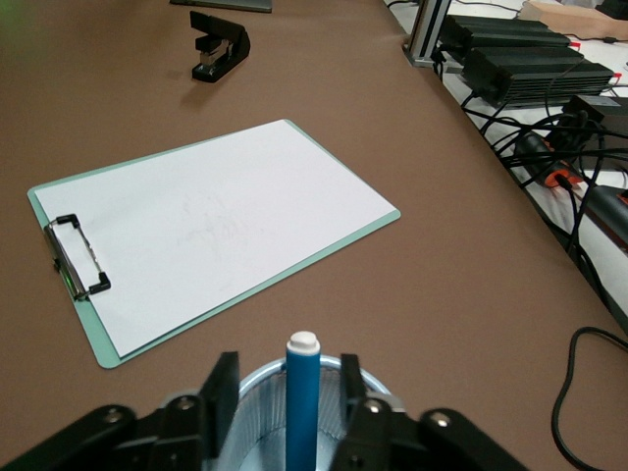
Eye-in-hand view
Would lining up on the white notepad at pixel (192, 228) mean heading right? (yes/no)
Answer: no
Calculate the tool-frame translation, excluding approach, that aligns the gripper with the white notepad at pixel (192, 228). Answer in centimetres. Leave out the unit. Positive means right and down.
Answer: -10.4, -4.5
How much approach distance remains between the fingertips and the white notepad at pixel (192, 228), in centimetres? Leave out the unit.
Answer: 20.2
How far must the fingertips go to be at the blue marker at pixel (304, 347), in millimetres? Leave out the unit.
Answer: 15
